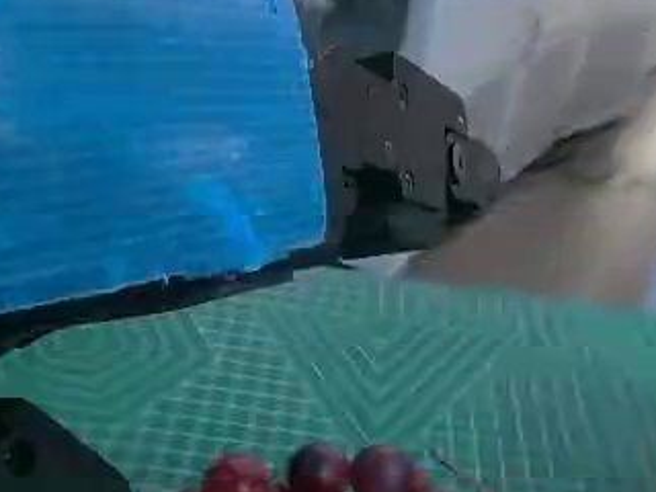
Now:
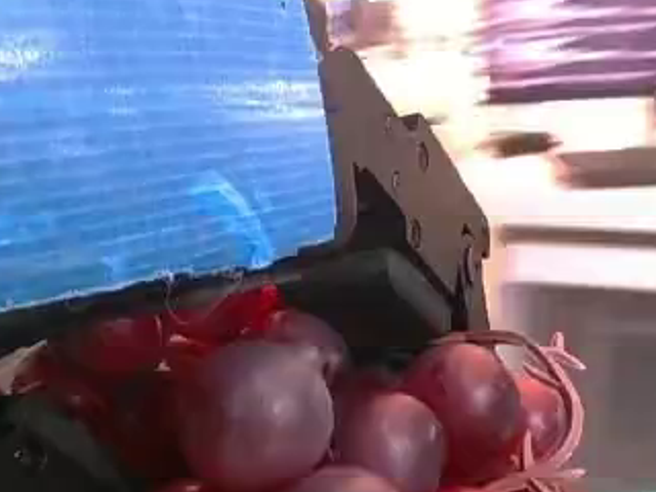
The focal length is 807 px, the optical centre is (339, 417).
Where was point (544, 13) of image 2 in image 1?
out of view
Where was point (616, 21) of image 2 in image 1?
out of view
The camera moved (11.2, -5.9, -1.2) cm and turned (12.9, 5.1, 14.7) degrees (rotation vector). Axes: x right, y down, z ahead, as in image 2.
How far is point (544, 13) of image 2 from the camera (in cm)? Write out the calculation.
Match in image 1: out of view, so can't triangulate
Estimated depth ~ 122.6 cm
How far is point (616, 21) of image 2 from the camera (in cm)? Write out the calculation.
Match in image 1: out of view, so can't triangulate
Estimated depth ~ 120.4 cm
